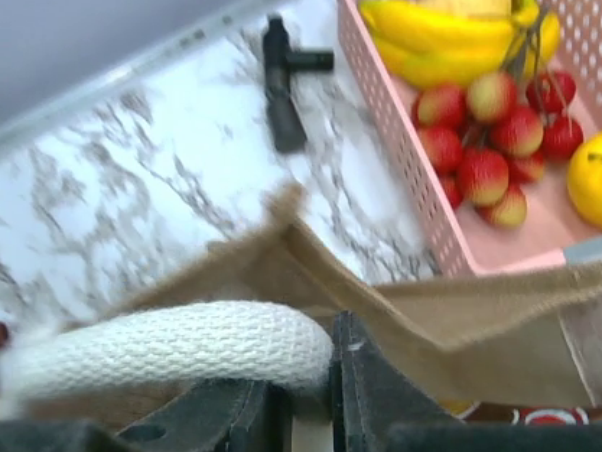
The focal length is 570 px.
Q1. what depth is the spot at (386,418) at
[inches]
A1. 3.0 in

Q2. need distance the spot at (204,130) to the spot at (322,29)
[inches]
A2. 6.0 in

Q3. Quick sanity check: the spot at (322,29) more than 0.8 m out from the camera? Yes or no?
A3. no

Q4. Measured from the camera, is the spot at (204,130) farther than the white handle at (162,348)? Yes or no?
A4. yes

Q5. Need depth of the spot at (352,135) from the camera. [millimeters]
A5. 497 mm

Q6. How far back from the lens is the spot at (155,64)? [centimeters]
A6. 54.7 cm

